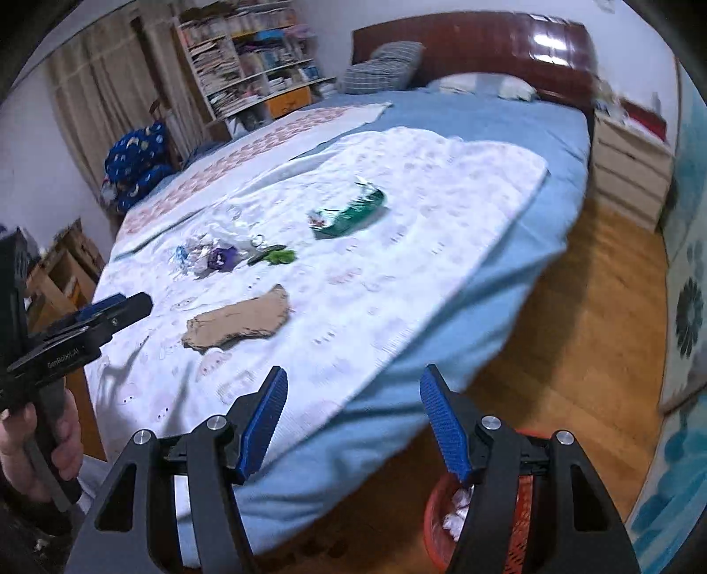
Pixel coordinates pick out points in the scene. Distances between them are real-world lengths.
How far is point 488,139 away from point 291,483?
2.295 ft

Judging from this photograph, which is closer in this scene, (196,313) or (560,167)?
(196,313)

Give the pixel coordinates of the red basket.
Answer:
(439, 515)

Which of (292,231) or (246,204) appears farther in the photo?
(246,204)

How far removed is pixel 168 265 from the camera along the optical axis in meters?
0.41

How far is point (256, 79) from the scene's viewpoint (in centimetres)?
163.8

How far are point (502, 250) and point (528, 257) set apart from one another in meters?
0.04

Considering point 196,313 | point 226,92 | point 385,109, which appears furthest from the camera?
point 226,92

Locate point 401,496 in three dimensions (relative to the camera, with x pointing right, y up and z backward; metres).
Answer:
(0.110, -0.449, -0.507)

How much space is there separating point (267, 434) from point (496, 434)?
0.08 m

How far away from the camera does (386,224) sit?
1.039ft

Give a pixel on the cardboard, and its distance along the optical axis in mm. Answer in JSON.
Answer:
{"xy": [241, 324], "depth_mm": 229}

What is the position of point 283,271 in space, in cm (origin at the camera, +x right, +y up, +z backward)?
(-8.1, 3.5, -30.1)

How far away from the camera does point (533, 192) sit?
308 mm

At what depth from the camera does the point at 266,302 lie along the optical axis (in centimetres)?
25.4

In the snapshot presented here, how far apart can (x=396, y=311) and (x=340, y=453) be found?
11.8 centimetres

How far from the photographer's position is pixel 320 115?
1.12 m

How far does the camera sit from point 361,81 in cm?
131.8

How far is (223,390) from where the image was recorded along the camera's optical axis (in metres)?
0.18
